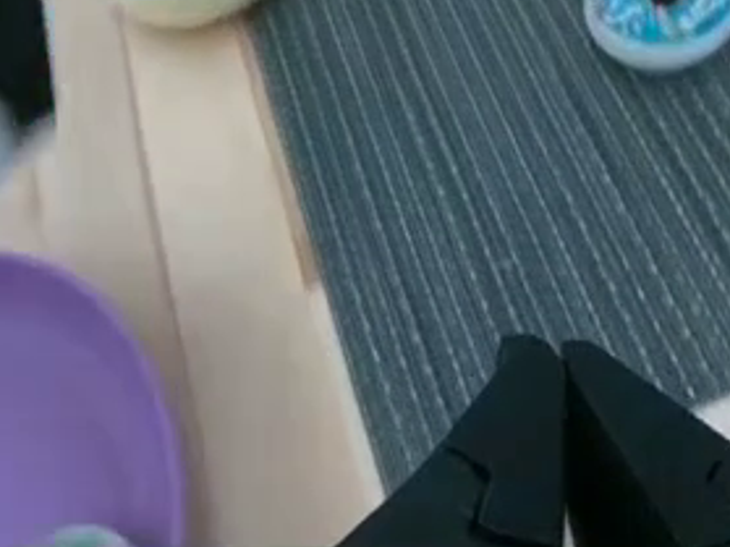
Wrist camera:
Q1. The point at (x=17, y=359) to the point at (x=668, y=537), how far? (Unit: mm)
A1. 261 mm.

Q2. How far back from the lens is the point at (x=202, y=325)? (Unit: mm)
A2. 276 mm.

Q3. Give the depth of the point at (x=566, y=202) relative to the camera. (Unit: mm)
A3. 247 mm.

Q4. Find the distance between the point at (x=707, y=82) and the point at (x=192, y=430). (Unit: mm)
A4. 187 mm.

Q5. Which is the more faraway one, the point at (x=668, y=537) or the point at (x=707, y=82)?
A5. The point at (x=707, y=82).

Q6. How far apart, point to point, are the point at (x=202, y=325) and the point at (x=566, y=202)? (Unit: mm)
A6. 119 mm.

